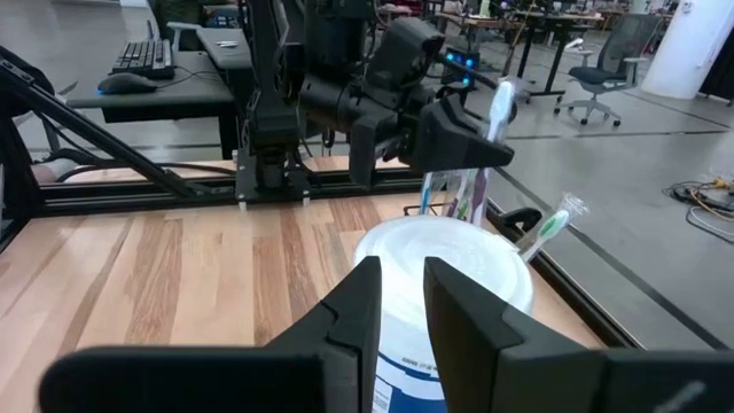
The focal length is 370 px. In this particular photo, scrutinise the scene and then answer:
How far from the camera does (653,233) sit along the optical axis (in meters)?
2.39

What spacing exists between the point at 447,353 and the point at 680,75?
6493 mm

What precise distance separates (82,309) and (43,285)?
0.07 meters

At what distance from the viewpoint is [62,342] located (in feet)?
1.25

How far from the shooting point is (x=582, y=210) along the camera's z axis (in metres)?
0.31

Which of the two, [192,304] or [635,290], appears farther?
[635,290]

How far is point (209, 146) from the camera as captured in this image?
2777mm

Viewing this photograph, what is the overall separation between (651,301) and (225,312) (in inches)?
85.61

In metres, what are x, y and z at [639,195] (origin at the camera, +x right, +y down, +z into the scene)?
(2.069, -0.087, 2.810)

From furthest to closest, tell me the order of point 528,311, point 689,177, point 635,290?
point 689,177, point 635,290, point 528,311

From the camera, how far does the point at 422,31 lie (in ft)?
0.99

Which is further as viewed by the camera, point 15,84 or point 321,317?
point 15,84

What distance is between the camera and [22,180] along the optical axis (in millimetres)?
521

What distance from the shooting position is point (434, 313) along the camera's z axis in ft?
0.30

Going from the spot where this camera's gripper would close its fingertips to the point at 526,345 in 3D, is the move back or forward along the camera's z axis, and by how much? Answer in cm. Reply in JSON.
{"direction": "back", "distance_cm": 5.1}

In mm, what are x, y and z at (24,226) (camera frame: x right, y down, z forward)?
(-496, 28, 531)

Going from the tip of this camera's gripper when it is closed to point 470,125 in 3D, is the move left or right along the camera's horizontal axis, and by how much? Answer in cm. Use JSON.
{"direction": "right", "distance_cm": 7.6}

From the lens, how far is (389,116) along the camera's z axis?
0.982 ft

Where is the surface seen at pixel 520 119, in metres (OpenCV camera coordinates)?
(1.680, -0.966, 4.105)

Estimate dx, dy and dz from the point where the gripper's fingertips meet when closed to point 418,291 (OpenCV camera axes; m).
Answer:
(0.015, 0.025, 0.081)

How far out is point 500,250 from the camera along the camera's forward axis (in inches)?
8.67

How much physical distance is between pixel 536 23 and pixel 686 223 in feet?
10.00

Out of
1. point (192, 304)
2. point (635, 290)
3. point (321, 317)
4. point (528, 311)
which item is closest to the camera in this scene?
point (321, 317)

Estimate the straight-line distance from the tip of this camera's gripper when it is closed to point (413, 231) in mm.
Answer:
124

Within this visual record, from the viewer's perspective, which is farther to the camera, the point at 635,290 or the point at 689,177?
the point at 689,177

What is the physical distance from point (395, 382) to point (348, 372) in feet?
0.55

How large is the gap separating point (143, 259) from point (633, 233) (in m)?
2.75
